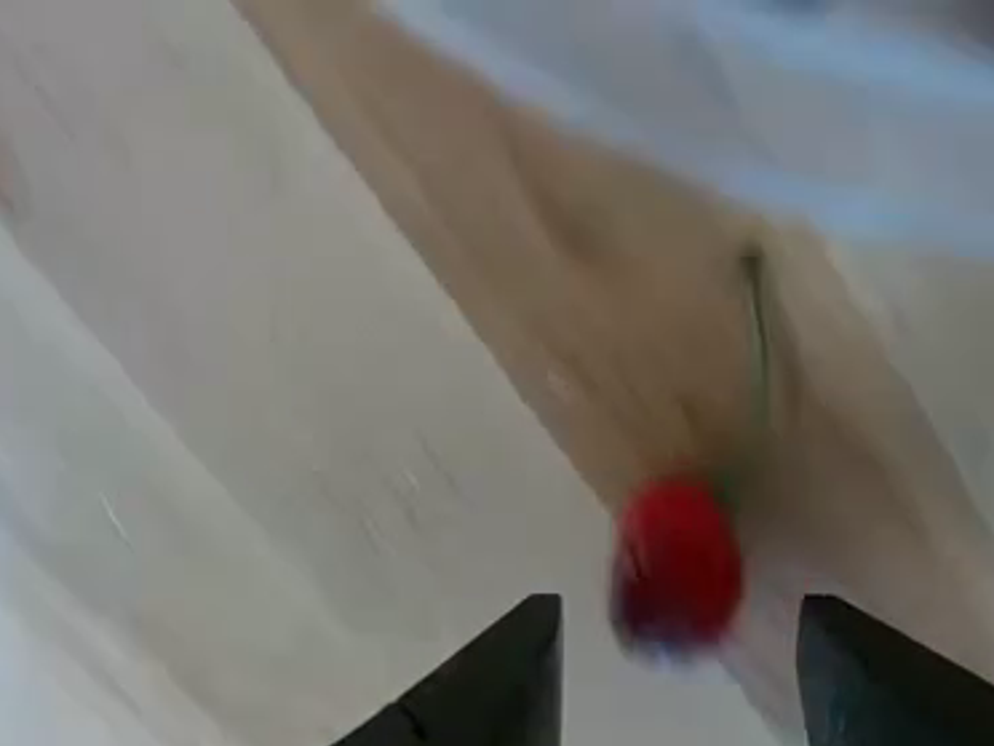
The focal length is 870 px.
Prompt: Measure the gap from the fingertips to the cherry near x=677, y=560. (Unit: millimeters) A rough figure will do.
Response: 11 millimeters

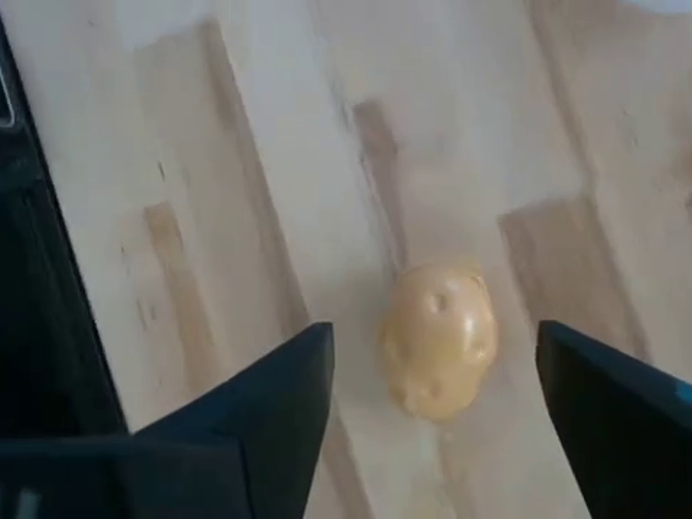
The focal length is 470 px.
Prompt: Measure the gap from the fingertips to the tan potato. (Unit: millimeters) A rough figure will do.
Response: 57 millimeters

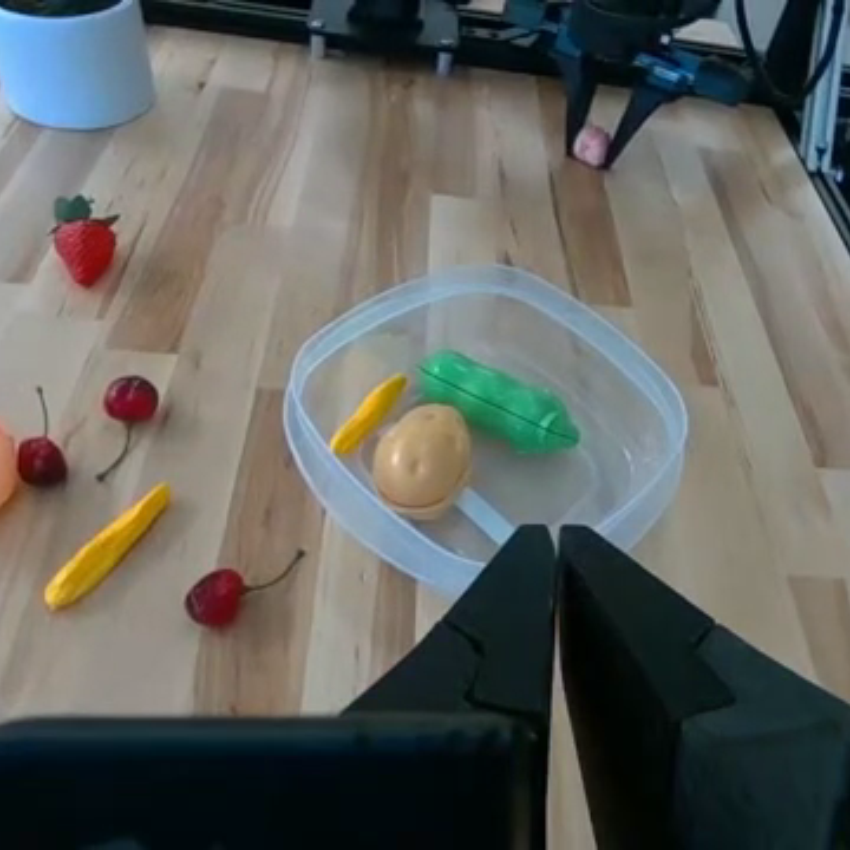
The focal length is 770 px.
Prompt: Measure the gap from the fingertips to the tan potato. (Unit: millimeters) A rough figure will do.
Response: 243 millimeters

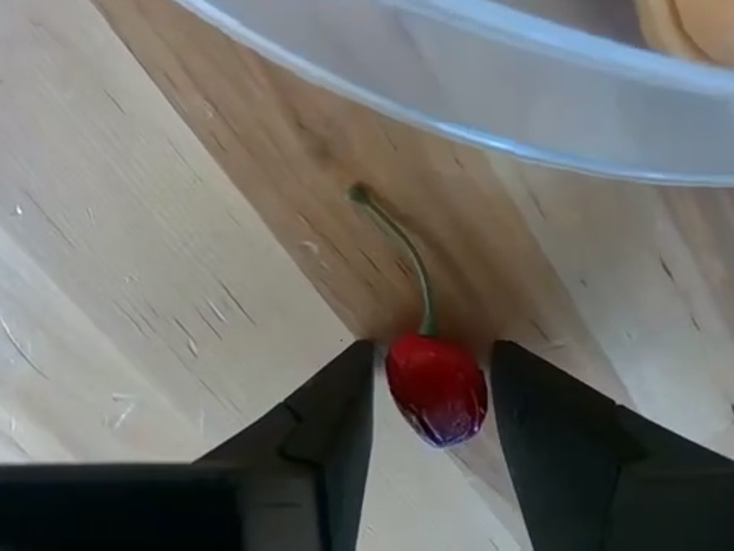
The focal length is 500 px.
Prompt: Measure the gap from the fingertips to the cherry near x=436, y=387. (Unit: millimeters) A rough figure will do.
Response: 9 millimeters

